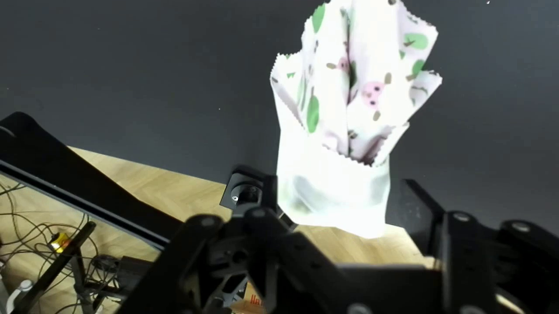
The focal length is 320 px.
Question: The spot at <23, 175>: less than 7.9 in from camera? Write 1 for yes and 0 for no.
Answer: 0

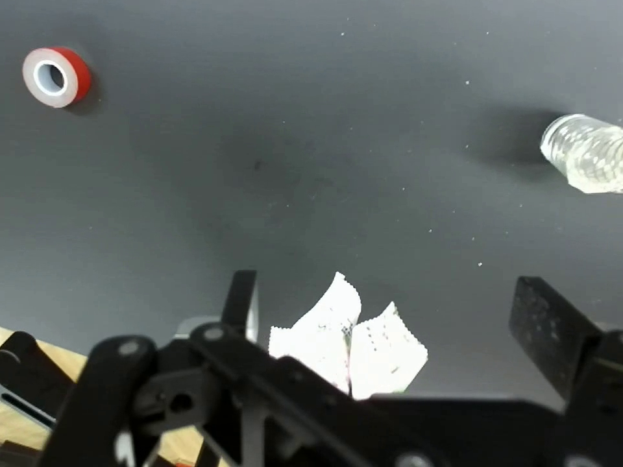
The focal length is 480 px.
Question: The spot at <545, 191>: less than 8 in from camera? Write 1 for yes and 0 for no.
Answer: 0

